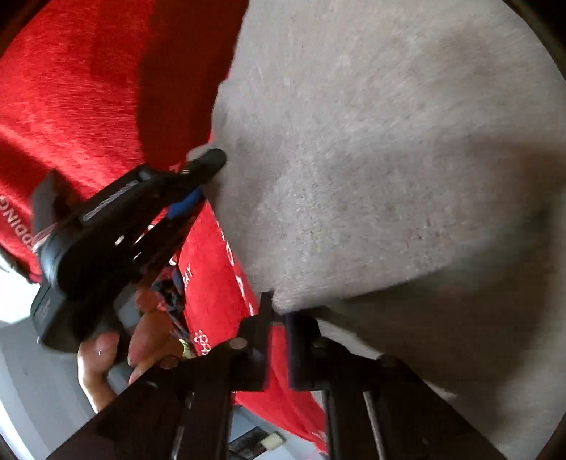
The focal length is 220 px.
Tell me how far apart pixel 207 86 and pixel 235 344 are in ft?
0.67

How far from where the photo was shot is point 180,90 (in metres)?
0.15

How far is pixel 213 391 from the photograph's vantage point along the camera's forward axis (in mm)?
56

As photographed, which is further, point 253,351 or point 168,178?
point 168,178

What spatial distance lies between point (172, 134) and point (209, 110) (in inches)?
1.74

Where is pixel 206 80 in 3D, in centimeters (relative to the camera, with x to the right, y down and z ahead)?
(-6.7, -13.5, 15.8)

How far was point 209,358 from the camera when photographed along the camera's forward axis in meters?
0.07

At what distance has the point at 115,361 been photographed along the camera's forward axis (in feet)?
0.28

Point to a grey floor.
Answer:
(25,376)

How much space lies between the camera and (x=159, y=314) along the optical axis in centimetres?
12.9

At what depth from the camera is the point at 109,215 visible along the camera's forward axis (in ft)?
0.28

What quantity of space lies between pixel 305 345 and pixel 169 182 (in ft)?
0.37

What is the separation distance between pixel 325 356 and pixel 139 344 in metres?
0.10

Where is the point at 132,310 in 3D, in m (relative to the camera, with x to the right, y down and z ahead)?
(-0.091, 0.047, 0.105)

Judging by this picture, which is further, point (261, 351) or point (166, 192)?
point (166, 192)

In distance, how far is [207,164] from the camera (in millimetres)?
149

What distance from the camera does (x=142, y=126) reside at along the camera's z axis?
14.9 centimetres

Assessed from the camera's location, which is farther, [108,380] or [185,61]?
[185,61]
